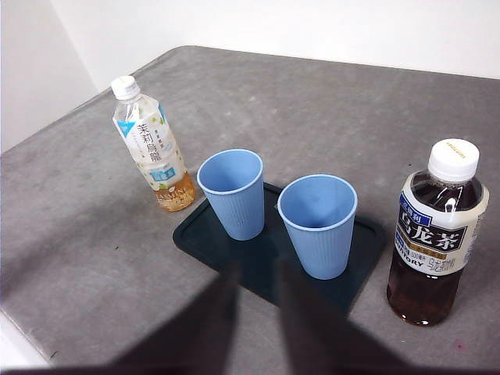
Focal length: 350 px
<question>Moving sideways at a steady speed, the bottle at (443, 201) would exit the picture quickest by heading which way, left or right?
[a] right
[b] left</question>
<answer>[a]</answer>
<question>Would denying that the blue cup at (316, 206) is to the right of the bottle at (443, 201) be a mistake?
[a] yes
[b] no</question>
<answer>[b]</answer>
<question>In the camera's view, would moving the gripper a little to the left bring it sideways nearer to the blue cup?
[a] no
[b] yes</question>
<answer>[a]</answer>
